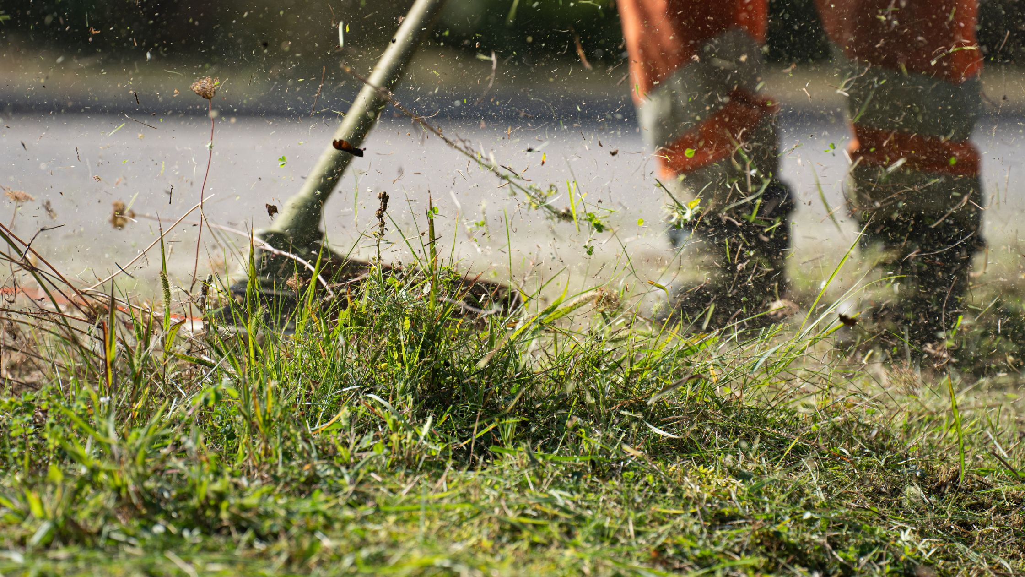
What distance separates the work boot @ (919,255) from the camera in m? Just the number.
1.34
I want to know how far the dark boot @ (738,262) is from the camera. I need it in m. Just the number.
1.35
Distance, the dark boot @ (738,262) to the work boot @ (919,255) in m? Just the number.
0.28
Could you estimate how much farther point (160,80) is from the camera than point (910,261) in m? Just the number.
0.24
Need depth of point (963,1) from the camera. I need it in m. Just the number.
1.34
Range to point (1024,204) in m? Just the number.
1.39
